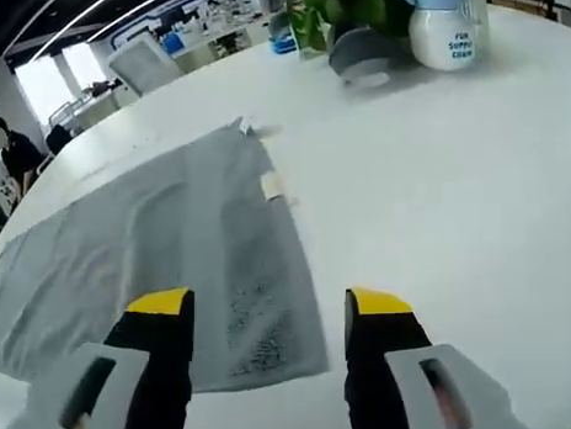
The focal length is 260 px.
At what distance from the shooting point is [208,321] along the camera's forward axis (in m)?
0.16

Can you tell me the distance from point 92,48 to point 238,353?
7.55 metres

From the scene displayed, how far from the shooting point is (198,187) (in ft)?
0.90

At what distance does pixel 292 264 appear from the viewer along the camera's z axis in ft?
0.58

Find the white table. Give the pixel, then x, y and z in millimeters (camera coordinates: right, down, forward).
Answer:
(469, 184), at (148, -18, 170)

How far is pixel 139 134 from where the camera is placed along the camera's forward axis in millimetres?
495

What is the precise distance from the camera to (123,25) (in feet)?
14.03

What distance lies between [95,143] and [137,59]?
58.7cm

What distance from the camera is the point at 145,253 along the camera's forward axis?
8.82 inches

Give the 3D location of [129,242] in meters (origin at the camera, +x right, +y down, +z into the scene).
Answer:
(-0.164, 0.035, 0.242)

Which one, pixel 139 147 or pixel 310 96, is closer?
pixel 310 96

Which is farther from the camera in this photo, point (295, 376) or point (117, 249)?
point (117, 249)

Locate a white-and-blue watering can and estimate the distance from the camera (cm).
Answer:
[442,16], 22.9 cm

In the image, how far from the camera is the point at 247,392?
12.3cm

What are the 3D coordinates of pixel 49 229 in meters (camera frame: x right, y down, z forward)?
(-0.422, 0.049, 0.330)

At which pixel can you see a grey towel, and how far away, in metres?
(149,247), 0.229 metres

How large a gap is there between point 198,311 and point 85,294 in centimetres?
14.8

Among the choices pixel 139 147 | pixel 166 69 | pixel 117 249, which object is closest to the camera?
pixel 117 249

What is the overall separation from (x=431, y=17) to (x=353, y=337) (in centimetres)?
38.5

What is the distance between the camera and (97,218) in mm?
298
